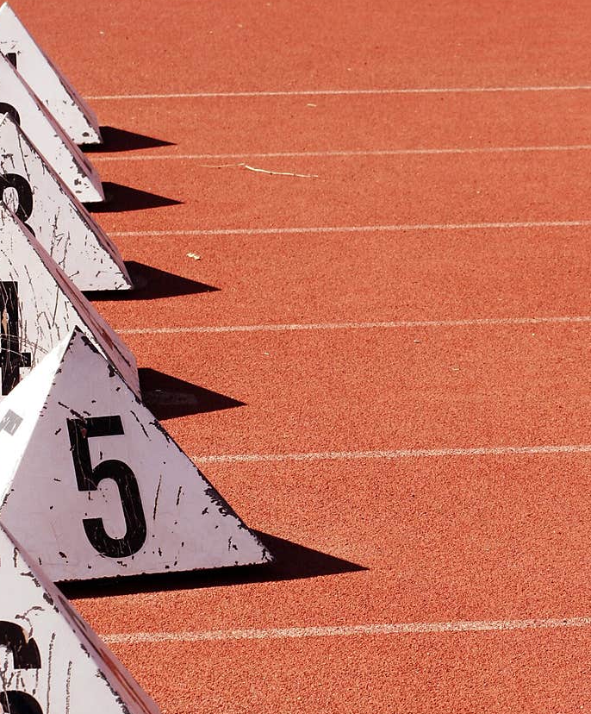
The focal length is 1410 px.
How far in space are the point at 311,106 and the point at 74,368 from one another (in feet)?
24.2

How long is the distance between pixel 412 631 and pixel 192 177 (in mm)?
5967

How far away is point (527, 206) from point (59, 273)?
4243mm

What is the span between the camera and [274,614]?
194 inches

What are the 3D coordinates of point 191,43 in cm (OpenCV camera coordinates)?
(-104, -313, 1415)

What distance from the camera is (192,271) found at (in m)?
8.52

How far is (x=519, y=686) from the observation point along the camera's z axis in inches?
179

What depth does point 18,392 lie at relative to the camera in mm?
5312

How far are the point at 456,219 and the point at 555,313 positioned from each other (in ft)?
5.66

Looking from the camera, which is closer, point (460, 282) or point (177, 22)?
point (460, 282)

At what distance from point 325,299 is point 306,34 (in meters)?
7.26

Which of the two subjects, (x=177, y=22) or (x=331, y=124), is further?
(x=177, y=22)

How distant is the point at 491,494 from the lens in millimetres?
5847

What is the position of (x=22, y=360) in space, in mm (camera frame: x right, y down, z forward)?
(-1241, 18, 6428)

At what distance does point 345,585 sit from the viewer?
5133 mm

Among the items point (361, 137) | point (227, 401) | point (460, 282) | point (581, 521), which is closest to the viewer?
point (581, 521)

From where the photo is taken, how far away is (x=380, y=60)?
13570 mm

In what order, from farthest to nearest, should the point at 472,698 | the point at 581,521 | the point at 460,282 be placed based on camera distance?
the point at 460,282
the point at 581,521
the point at 472,698

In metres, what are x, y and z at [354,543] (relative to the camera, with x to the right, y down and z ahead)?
(0.23, 0.72, 5.45)

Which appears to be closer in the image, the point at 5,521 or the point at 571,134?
the point at 5,521

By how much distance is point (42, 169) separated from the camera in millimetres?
7673

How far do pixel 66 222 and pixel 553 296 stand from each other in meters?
2.78

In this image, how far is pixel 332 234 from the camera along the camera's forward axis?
914cm
